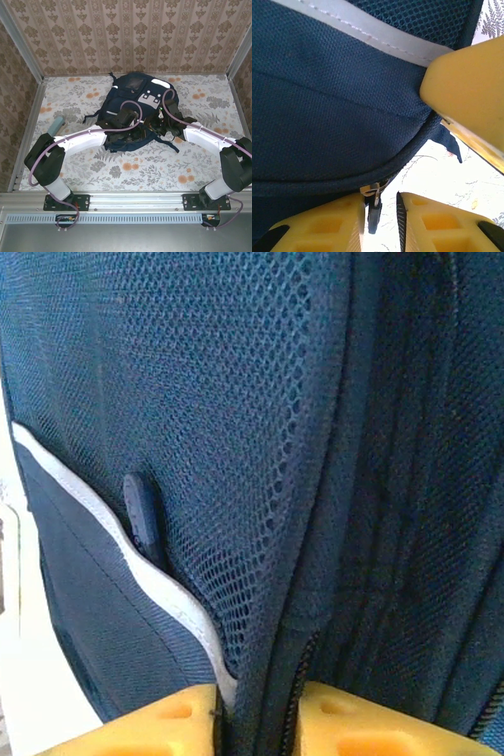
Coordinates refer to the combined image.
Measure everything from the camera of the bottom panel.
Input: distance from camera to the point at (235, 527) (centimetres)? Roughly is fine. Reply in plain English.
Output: It's roughly 9 cm from the lens.
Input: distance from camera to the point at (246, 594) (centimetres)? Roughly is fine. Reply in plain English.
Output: It's roughly 9 cm from the lens.
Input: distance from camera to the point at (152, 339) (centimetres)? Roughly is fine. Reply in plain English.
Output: It's roughly 10 cm from the lens.
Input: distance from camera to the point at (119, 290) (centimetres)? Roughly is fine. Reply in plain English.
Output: It's roughly 11 cm from the lens.
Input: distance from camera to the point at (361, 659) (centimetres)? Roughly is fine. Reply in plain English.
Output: It's roughly 10 cm from the lens.
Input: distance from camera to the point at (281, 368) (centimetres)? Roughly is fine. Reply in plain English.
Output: It's roughly 8 cm from the lens.
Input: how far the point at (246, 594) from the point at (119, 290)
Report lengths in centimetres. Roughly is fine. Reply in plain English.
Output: About 7 cm apart.
